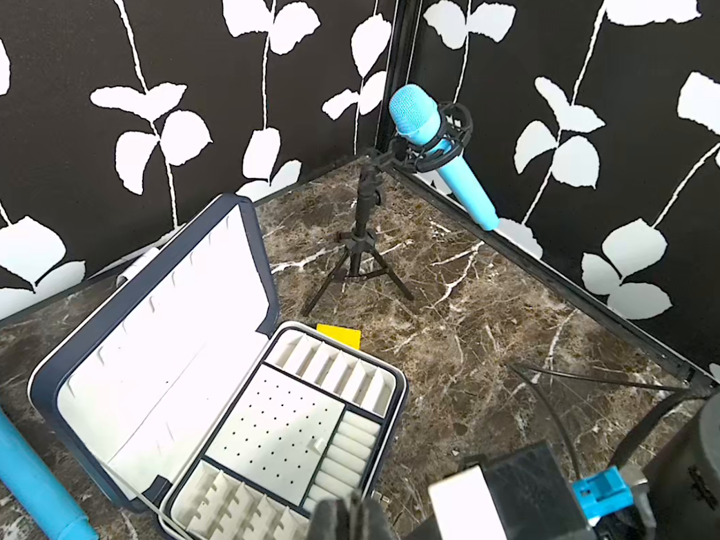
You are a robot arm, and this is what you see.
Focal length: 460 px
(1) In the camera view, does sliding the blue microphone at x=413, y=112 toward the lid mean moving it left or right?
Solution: left
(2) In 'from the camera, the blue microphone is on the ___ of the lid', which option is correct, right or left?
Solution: right
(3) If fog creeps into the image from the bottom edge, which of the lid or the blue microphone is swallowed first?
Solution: the lid
